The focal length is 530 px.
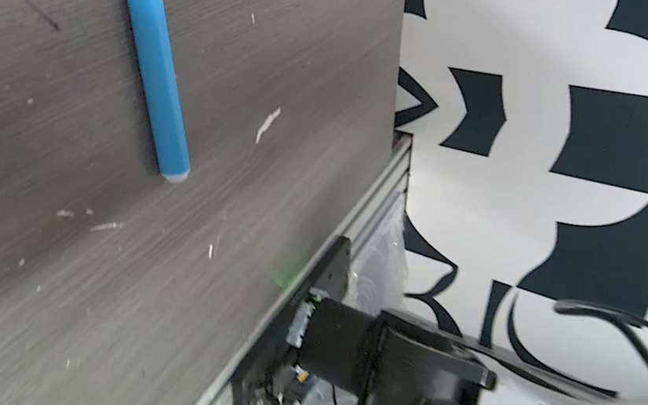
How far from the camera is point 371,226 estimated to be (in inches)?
25.05

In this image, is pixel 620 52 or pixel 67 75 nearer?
pixel 67 75

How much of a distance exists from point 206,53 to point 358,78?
23.9 cm

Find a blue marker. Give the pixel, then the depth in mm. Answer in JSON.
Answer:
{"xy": [154, 49], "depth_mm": 220}

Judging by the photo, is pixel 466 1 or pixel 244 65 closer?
pixel 244 65

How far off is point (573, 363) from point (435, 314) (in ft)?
0.57

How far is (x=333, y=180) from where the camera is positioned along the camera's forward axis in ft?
1.64

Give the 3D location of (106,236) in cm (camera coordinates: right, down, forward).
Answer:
(-10.4, 1.5, 24.0)

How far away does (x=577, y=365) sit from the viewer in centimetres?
76.6

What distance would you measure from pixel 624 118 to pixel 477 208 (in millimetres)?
187

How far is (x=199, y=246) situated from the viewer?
31.8 centimetres

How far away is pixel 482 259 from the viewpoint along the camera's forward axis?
0.75m

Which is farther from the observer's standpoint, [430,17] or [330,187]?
[430,17]

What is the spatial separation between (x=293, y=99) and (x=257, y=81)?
5.5 cm

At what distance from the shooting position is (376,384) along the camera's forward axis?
16.49 inches

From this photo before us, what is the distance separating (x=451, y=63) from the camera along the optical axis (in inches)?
25.54

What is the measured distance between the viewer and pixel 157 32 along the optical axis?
0.22m

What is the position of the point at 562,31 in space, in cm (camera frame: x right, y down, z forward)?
(24.2, -17.0, 58.7)
